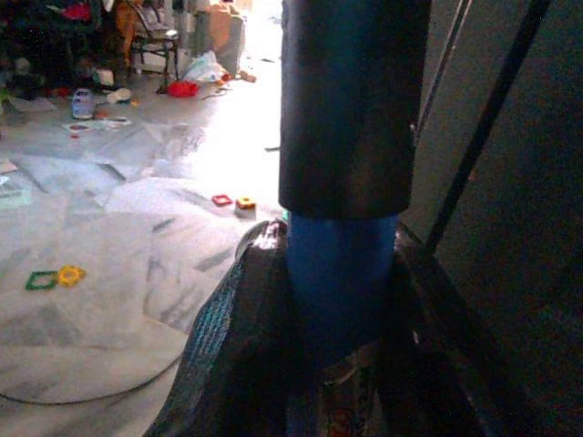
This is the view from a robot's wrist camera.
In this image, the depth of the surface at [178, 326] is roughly 101 cm.
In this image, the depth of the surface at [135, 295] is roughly 108 cm.
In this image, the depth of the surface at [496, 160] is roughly 35 cm.
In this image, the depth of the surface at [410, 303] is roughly 7 cm.
